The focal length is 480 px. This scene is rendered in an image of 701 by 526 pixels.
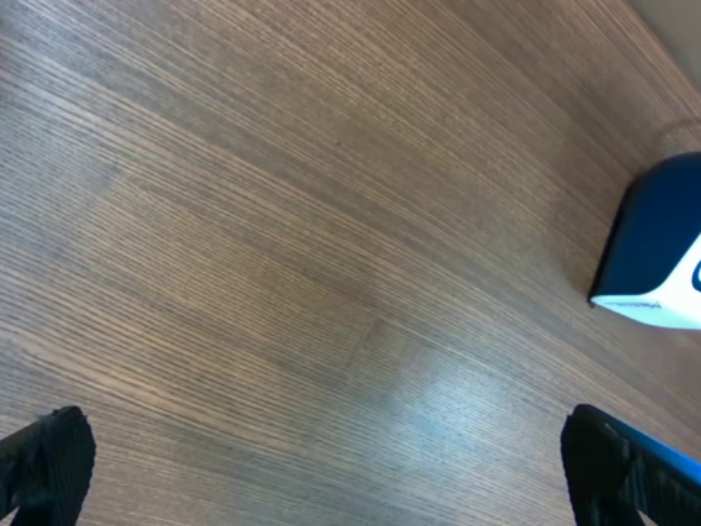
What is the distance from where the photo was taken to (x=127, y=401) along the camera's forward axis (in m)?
0.234

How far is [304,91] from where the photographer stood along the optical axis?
0.256 m

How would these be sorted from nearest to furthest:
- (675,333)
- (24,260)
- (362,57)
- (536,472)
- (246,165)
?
(24,260) < (246,165) < (362,57) < (536,472) < (675,333)

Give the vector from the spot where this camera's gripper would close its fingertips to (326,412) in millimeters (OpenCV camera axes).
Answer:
(-9, 55, 185)

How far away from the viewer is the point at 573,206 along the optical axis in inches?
13.53

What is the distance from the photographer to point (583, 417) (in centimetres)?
9.1

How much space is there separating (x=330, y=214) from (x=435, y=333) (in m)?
0.105

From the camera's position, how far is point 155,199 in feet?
0.756

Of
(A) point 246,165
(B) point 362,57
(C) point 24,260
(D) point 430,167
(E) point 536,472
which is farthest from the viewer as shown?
(E) point 536,472

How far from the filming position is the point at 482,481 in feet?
1.101

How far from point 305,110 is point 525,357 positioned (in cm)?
22.6

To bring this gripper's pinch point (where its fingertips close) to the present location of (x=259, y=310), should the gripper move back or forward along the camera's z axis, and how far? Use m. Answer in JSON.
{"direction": "forward", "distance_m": 0.163}

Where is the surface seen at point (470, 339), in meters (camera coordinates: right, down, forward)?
(0.080, 0.051, 0.319)

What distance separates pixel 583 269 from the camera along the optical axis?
354 millimetres

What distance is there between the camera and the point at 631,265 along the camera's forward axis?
325 millimetres

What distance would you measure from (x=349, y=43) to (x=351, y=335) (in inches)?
6.54

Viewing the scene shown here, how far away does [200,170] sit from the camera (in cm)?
23.8

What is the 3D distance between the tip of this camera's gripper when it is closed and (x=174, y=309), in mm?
168

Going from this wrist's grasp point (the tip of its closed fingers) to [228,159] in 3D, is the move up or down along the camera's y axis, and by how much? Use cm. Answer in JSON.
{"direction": "up", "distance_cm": 8.7}

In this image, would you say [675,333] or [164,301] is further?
[675,333]

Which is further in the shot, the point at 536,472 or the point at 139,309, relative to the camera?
the point at 536,472

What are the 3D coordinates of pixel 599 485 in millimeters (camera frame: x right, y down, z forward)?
(44, 40, 85)

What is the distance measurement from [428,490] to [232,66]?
286mm

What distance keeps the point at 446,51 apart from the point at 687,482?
273 mm

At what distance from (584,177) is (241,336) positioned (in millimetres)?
264

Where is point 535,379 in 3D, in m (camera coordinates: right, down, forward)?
(0.133, 0.084, 0.346)

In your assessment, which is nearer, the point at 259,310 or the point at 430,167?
the point at 259,310
